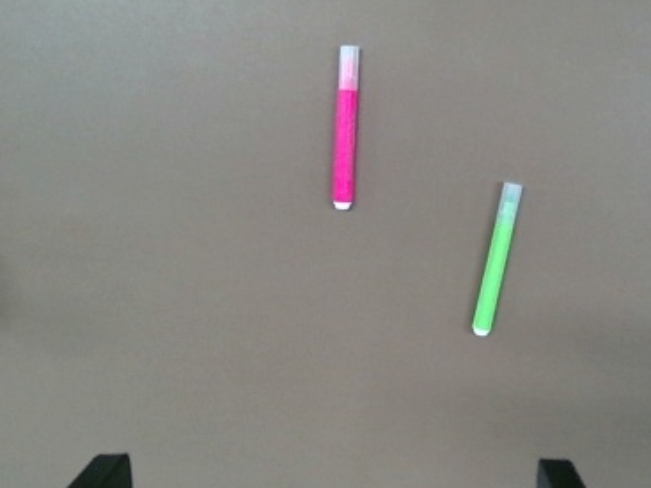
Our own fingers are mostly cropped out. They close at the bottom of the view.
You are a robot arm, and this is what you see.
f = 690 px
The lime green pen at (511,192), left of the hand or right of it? right
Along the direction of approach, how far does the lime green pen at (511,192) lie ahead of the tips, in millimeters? 411
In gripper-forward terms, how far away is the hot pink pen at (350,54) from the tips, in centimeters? 40.8
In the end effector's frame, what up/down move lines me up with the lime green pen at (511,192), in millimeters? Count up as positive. 40
